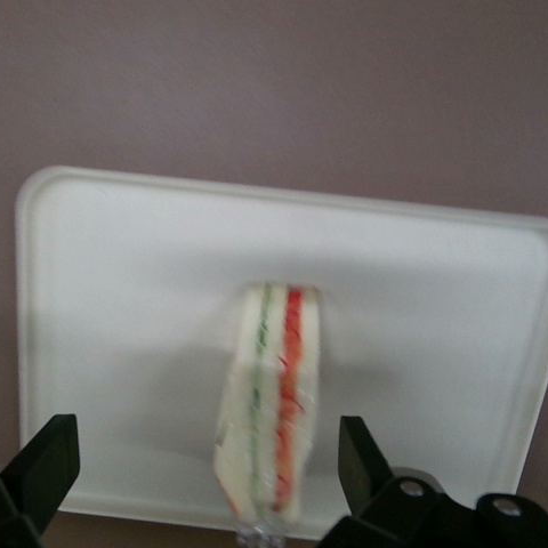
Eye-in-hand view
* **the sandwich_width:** 5.9 centimetres
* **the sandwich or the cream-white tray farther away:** the cream-white tray
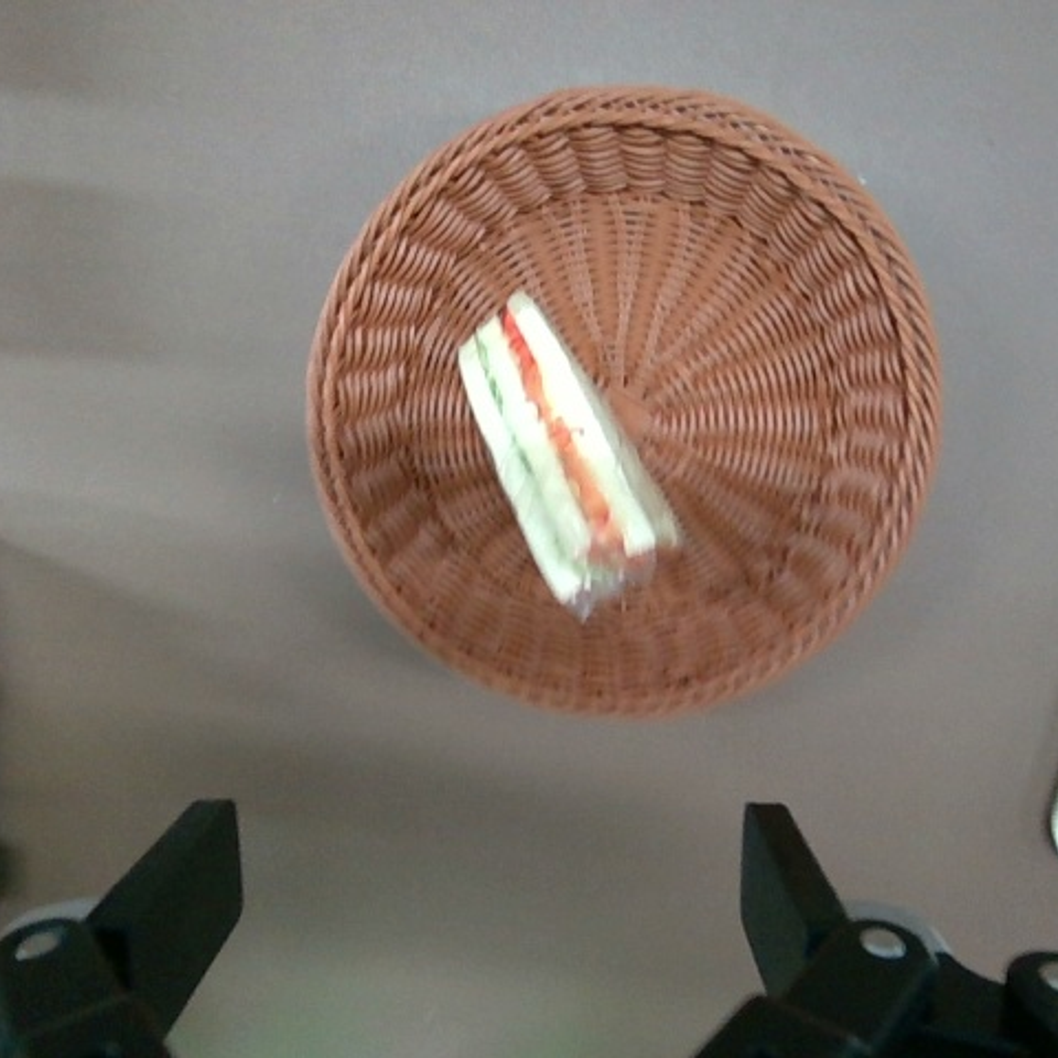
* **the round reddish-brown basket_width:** 29.1 centimetres
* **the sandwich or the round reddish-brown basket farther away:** the round reddish-brown basket
